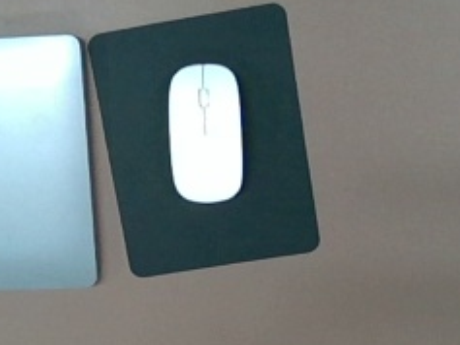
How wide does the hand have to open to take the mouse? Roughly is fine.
6 cm
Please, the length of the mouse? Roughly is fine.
11 cm
